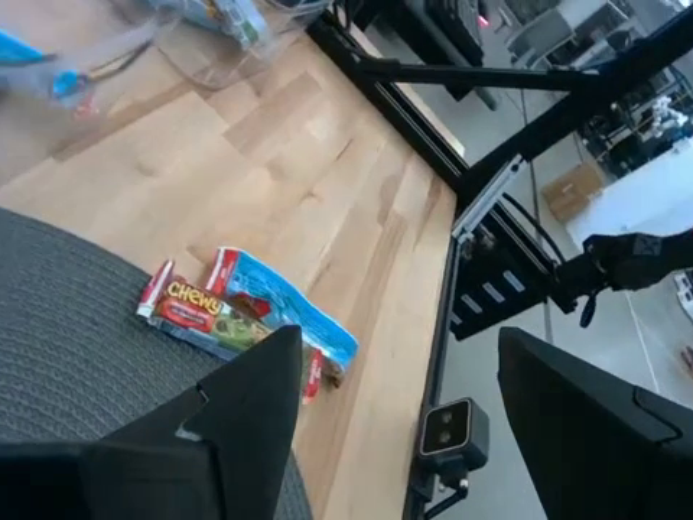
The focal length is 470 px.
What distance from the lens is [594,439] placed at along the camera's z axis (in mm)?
69

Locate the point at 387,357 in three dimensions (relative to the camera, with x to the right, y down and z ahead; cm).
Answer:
(3.5, 8.3, 39.9)

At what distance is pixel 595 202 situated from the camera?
12.116 feet

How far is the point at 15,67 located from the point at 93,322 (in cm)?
14.8

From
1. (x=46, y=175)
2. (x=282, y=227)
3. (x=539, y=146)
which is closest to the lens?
(x=46, y=175)

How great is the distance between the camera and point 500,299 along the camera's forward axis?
0.765 metres

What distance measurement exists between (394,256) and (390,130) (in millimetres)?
241

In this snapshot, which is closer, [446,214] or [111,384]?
[111,384]

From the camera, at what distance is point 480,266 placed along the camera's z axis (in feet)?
2.429

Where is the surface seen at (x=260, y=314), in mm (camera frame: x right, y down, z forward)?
(-56, 36, 308)

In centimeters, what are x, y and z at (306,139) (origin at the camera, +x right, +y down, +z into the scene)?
(-4.1, -12.6, 49.2)

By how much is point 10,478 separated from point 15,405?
21.4cm

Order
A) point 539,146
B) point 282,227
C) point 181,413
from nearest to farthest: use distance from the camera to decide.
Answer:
point 181,413
point 282,227
point 539,146

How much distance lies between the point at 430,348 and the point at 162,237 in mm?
266

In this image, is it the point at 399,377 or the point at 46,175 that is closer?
the point at 46,175

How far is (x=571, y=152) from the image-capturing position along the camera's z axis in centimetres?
396.3

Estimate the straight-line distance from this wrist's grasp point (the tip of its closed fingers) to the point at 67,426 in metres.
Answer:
0.185

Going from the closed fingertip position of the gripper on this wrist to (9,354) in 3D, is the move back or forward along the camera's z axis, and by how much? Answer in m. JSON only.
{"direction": "forward", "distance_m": 0.107}

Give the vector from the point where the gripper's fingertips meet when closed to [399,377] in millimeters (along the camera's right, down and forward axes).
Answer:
(32, 80, 286)

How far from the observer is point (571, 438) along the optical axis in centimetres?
7.5

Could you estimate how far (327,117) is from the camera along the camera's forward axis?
54.6 centimetres

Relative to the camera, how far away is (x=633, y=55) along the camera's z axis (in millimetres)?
544

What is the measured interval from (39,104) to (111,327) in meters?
0.155

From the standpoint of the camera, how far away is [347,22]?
2.218ft

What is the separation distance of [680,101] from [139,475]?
15.399 feet

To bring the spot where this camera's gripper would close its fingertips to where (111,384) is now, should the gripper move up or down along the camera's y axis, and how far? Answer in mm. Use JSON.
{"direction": "down", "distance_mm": 43}

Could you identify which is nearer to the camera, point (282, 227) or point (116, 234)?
point (116, 234)
